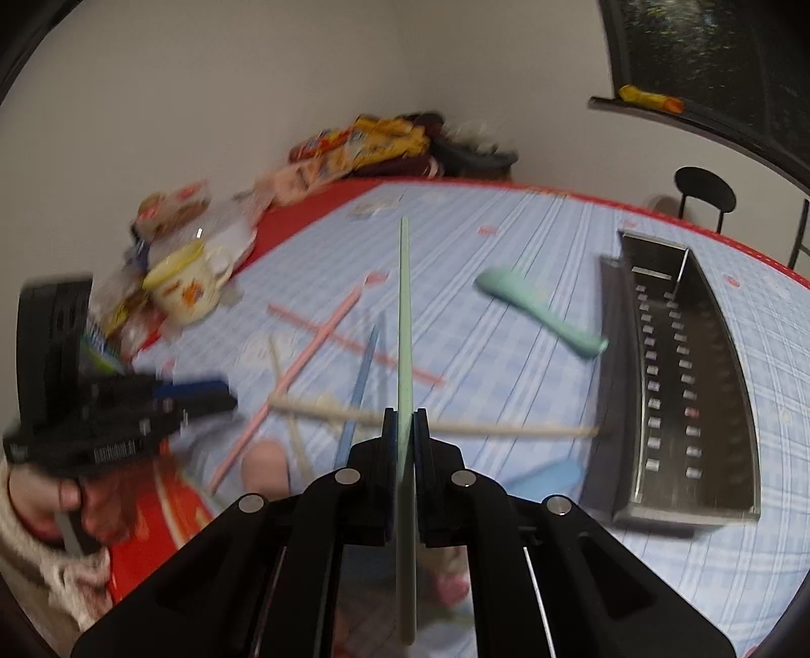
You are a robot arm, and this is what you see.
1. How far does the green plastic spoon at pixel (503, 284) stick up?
0.7 inches.
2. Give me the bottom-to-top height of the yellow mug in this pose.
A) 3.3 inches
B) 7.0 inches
A) 3.3 inches
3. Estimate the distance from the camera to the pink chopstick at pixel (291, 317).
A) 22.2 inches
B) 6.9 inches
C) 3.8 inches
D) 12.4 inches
D) 12.4 inches
